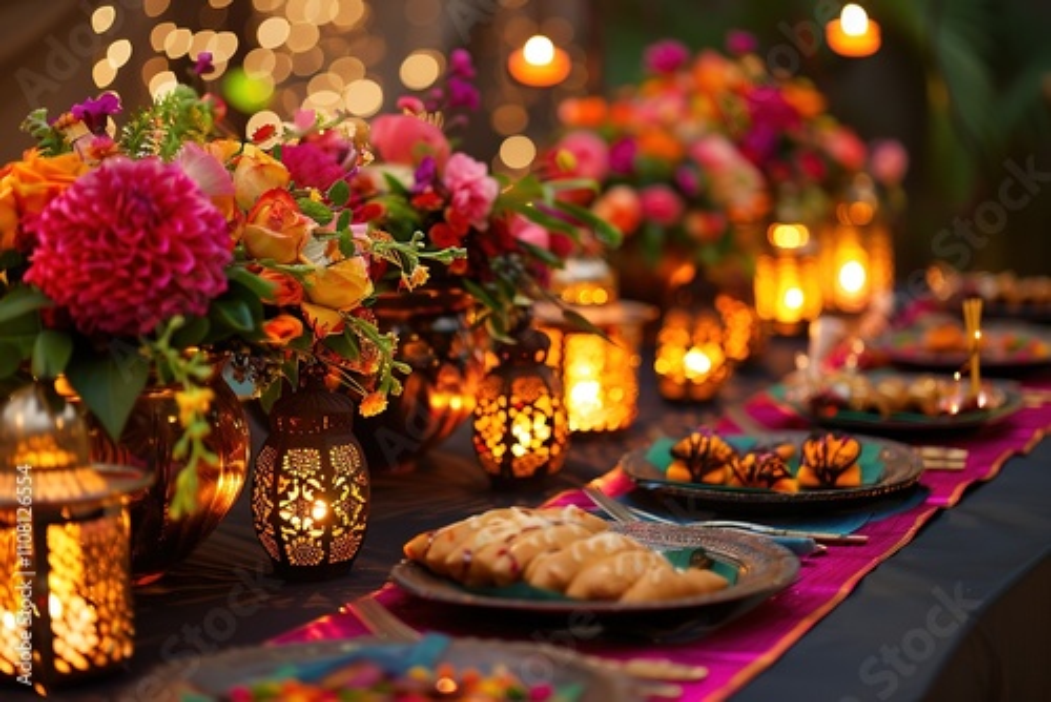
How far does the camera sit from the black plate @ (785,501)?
1920 millimeters

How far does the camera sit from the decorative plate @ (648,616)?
1580 millimeters

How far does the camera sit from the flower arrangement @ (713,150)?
3025 millimeters

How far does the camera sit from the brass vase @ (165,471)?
1672 millimeters

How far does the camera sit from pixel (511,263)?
2113 millimeters

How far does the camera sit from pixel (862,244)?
3617 millimeters

